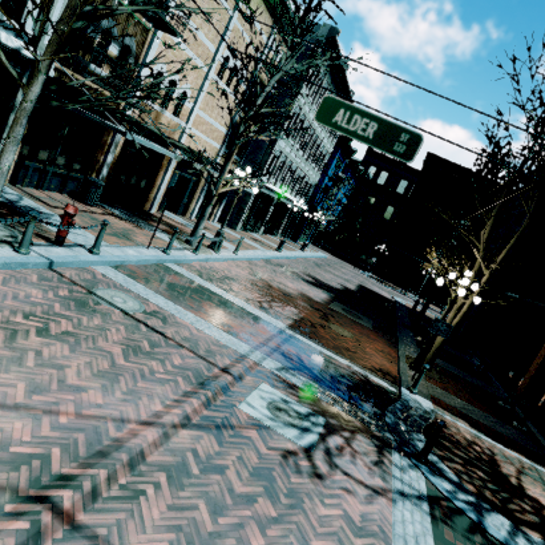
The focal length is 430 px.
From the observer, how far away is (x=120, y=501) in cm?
409

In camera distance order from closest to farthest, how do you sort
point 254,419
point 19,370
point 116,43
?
point 19,370, point 254,419, point 116,43

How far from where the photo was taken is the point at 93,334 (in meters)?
6.95

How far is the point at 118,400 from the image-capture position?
18.3 ft

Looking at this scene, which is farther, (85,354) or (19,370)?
(85,354)

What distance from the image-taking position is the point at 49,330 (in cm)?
649

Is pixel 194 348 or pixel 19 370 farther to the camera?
pixel 194 348

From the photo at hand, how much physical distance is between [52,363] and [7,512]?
7.95ft

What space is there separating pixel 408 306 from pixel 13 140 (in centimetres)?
3000

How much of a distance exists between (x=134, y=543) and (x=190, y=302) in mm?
7059

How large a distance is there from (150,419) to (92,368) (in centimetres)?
120

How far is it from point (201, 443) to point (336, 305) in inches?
579

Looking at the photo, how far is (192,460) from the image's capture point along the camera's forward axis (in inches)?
200

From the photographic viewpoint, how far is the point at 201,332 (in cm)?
902

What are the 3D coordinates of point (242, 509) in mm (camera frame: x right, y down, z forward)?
(-319, 2616, 4667)

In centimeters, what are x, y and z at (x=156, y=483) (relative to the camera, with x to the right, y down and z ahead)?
(-121, 222, 451)

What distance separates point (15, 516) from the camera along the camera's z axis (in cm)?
353

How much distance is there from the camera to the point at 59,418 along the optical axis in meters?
4.81

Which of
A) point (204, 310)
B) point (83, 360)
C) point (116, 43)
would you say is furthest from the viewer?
point (116, 43)

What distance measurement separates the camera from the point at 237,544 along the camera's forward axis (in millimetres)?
4194

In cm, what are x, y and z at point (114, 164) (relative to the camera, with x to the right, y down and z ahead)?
(-605, -417, 1685)

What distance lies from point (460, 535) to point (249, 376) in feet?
13.7

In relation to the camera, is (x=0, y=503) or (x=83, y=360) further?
(x=83, y=360)
